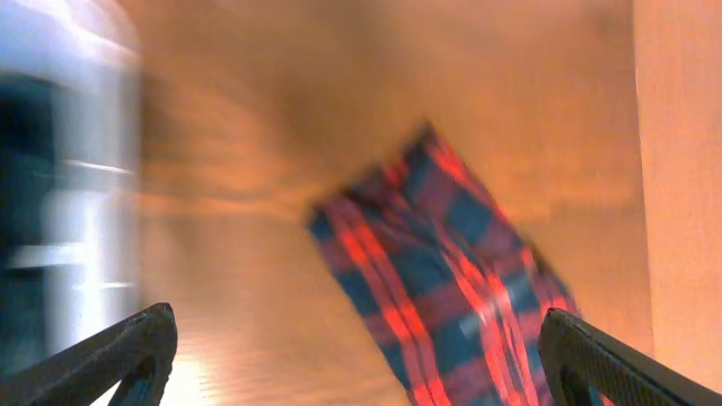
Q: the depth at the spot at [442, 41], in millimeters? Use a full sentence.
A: The range from the camera to the spot at [442, 41] is 380 millimeters.
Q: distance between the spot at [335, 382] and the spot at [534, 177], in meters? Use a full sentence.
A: The segment joining the spot at [335, 382] and the spot at [534, 177] has a length of 0.305 meters.
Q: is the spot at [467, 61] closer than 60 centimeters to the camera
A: yes
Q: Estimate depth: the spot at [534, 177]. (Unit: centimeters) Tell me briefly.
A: The depth of the spot at [534, 177] is 41.6 centimeters.
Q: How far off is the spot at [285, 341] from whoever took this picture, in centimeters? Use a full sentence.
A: From the viewpoint of this photo, the spot at [285, 341] is 30.7 centimeters away.
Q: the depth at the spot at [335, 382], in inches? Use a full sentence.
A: The spot at [335, 382] lies at roughly 12.6 inches from the camera.
